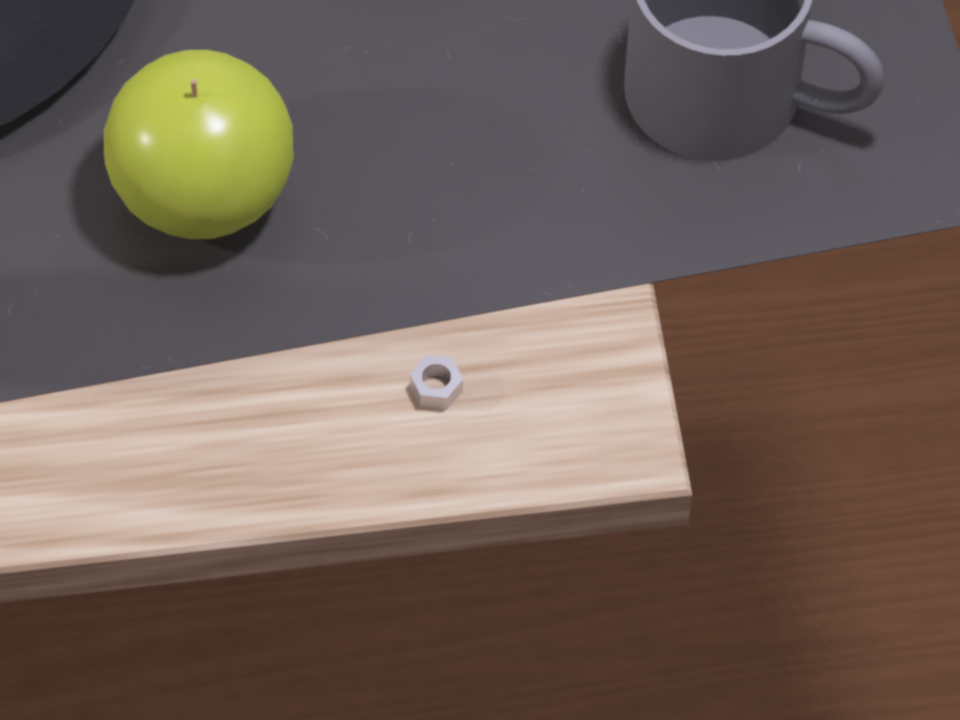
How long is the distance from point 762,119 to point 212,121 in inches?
9.42

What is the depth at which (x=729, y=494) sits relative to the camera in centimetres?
268.2

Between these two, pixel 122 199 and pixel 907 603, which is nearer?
pixel 122 199

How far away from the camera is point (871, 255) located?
2.780m

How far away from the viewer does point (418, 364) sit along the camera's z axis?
167.8 centimetres

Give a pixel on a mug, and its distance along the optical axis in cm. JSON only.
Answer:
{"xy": [732, 84], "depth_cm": 169.4}

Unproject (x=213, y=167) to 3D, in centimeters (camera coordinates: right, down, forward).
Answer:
(-11.0, -7.9, 166.3)

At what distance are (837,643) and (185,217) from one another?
3.429 ft

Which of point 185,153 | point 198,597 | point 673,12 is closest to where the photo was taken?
point 185,153

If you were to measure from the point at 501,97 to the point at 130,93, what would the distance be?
0.174m

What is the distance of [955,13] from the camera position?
2.884m

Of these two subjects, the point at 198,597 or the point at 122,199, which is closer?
the point at 122,199

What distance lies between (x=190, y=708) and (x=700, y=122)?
976 mm

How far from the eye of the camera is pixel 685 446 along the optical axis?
106.32 inches

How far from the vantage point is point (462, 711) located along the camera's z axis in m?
2.599

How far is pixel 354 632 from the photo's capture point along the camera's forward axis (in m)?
2.626

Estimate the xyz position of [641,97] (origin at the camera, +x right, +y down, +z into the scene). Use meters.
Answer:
(0.069, -0.113, 1.734)

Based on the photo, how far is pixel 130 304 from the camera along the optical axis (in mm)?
1702
